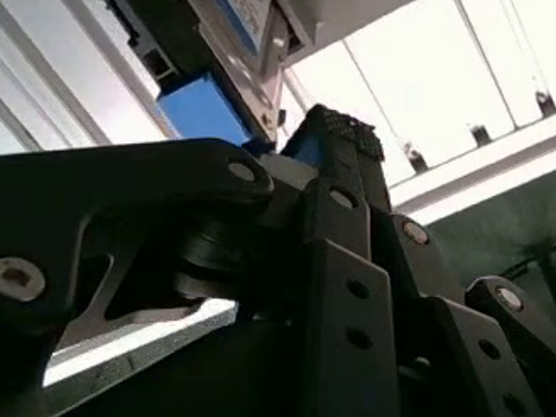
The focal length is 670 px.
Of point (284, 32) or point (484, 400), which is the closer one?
point (484, 400)

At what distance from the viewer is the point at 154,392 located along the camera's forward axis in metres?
0.073

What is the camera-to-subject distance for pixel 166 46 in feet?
0.685

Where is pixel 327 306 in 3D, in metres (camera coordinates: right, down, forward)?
(0.006, 0.012, 0.086)

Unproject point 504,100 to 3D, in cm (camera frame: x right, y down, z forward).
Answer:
(12.9, -6.2, 37.8)

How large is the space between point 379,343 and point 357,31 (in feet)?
0.980

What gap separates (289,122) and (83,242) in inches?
12.34

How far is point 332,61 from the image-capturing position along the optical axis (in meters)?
0.370

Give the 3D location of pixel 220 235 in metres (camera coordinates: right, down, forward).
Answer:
(-0.009, 0.004, 0.108)

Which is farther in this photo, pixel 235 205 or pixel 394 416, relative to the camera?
pixel 235 205

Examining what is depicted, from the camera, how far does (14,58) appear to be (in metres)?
0.382

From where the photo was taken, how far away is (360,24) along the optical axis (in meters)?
0.350

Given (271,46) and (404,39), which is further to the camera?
(404,39)

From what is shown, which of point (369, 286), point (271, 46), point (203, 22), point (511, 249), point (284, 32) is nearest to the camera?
point (369, 286)

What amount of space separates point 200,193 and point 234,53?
0.433ft

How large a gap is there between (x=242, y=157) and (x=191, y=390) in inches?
1.93

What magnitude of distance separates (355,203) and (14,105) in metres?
0.329

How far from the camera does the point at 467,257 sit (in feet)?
4.801

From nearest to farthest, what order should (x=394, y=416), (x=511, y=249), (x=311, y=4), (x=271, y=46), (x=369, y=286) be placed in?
(x=394, y=416), (x=369, y=286), (x=271, y=46), (x=311, y=4), (x=511, y=249)

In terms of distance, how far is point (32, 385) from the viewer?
0.245 feet

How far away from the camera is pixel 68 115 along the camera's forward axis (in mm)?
401

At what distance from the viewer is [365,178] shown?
14.1cm

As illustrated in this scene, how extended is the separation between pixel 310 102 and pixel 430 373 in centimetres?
30.1
